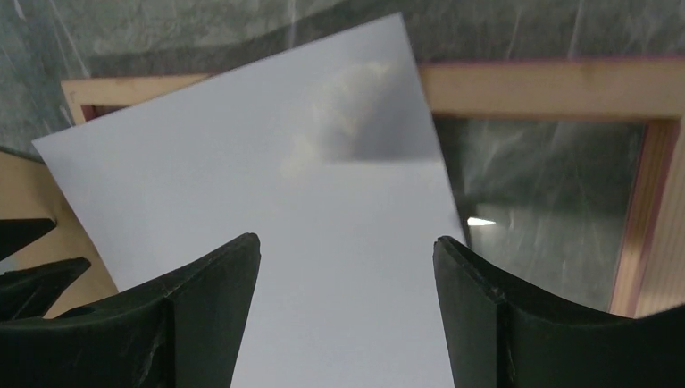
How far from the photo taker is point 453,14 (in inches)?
5.48

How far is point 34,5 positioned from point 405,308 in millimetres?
320

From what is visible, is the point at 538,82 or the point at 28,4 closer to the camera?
the point at 538,82

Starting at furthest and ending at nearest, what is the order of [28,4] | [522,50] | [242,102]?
[28,4] > [242,102] > [522,50]

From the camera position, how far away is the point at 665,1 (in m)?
0.107

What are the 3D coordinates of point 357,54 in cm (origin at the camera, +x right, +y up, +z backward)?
(0.6, 5.3, -14.9)

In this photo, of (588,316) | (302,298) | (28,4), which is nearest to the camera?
(588,316)

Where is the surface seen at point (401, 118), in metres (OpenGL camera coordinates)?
(0.023, 0.029, -0.150)

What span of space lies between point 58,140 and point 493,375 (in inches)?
12.41

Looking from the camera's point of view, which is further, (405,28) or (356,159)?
(356,159)

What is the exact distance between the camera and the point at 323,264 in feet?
0.691

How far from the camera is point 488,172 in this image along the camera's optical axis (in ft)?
0.506

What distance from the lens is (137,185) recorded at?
0.857ft

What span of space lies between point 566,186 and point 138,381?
144 millimetres

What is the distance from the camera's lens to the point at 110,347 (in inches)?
2.49

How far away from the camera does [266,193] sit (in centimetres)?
20.9

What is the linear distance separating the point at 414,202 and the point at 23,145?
15.52 inches

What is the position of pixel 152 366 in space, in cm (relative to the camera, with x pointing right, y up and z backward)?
(-3.7, -3.3, -7.6)

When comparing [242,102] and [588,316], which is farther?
[242,102]

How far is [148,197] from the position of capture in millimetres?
263

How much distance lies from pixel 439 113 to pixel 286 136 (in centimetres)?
7.8

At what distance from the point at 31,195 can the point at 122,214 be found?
0.203 m

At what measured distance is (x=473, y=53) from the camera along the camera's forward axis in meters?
0.140
